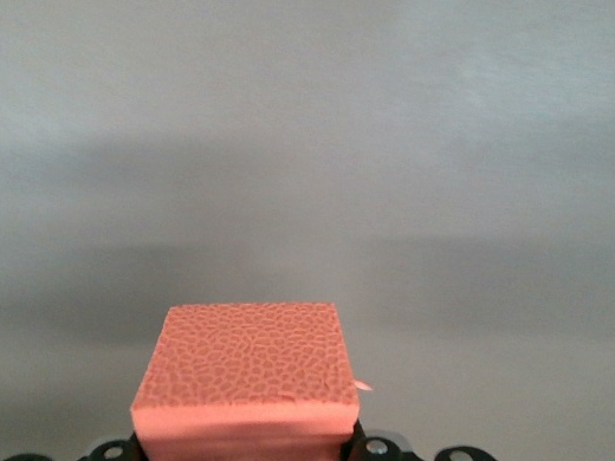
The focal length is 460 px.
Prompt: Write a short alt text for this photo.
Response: A coral-orange block with a pebbled top sits between black parts in front of a plain grey surface.

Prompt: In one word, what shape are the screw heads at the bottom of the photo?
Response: Round

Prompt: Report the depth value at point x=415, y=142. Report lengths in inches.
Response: 12.2

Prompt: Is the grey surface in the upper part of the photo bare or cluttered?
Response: It is bare.

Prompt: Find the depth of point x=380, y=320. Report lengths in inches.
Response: 13.3

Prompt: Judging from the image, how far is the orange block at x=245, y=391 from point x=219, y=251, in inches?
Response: 8.3

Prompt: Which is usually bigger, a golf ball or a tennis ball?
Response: A tennis ball is usually bigger than a golf ball.

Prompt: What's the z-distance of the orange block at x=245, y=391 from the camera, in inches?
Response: 4.8

